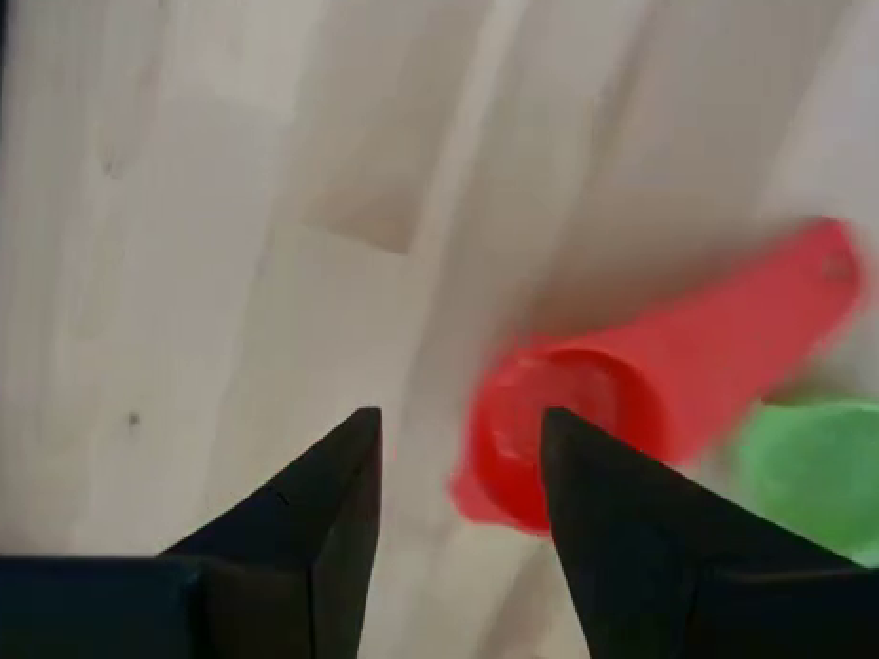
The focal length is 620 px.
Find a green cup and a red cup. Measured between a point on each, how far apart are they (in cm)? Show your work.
Green cup: pixel (843, 473), depth ~ 18.1 cm
Red cup: pixel (654, 386), depth ~ 16.9 cm
Offset across the image ~ 6.8 cm
Depth offset = 18.1 - 16.9 = 1.2 cm
Total distance = sqrt(offset across the image**2 + depth offset**2) = sqrt(6.8**2 + 1.2**2) = 6.9 cm
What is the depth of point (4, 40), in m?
0.20
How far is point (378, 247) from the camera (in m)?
0.20
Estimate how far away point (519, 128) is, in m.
0.18
